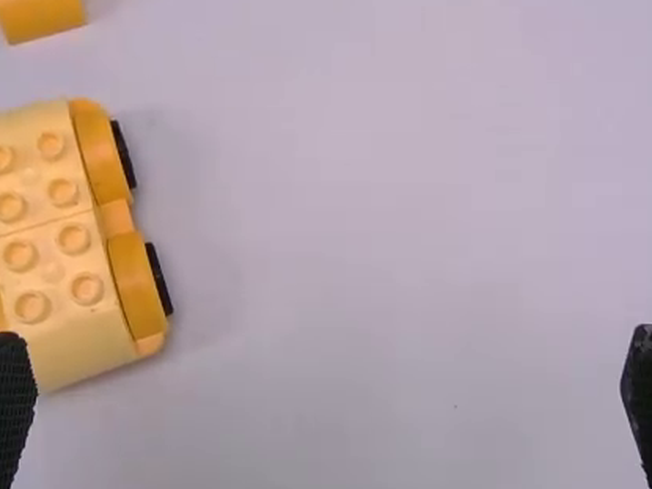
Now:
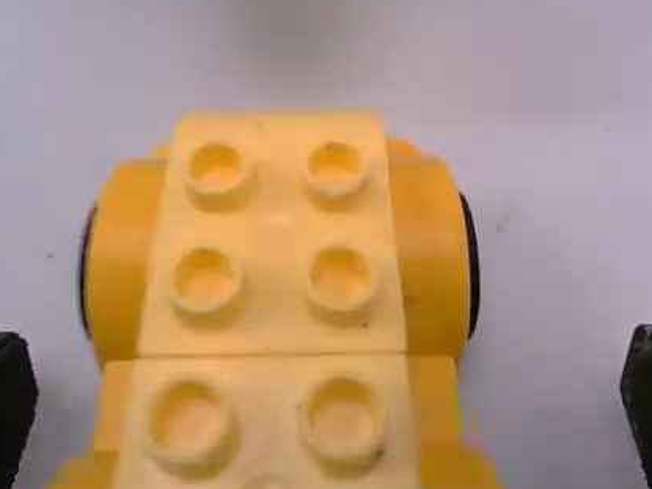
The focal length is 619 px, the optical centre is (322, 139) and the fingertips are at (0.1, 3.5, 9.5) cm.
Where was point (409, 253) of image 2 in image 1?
[91, 163]
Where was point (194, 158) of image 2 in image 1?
out of view
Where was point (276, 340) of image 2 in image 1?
[42, 219]
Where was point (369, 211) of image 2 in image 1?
[69, 158]
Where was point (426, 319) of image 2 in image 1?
[105, 188]
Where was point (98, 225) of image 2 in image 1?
out of view
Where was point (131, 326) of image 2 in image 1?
out of view
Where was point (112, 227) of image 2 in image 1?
out of view
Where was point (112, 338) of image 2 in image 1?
out of view
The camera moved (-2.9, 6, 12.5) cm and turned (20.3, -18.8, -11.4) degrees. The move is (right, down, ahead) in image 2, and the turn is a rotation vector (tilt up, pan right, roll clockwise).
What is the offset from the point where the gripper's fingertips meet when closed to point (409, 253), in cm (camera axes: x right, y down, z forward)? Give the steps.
Match in image 1: (91, 163)
Lens distortion: small
Corrected for the turn = (91, 163) rotated by (-20.3, 18.8, 11.4) degrees = (275, 359)
Parallax in x = 275 − 409 = -134 px
Pixels from centre = 275 − 322 = -47 px
Depth = (focal length × move right − pixels from centre × move ahead) / parallax = (619 × (-2.9) − (-47) × 12.5) / (-134) = (-1795.1 − (-587.5)) / (-134) = -1207.6 / (-134) = 9.0 cm
Right of the camera = (x − centre x) × depth / focal length = (409 − 322) × 9.0 / 619 = 1.3 cm
Down from the camera = (y − centre y) × depth / focal length = (253 − 139) × 9.0 / 619 = 1.7 cm
From the fingertips = (right, down, depth) − fingertips = (1.3, 1.7, 9.0) − (0.1, 3.5, 9.5) = (1.2, -1.8, -0.5) cm
If I closed now, would that point be between the fingertips? no
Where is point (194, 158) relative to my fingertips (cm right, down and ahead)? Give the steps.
Match in image 1: out of view, so can't triangulate
Depth by eye ≈ 8.6 cm
Right of the camera = (x − centre x) × depth / focal length = (194 − 322) × 8.6 / 619 = -1.8 cm
Down from the camera = (y − centre y) × depth / focal length = (158 − 139) × 8.6 / 619 = 0.3 cm
From the fingertips = (right, down, depth) − fingertips = (-1.8, 0.3, 8.6) − (0.1, 3.5, 9.5) = (-1.9, -3.2, -0.9) cm
If I closed now, would that point be between the fingertips? no
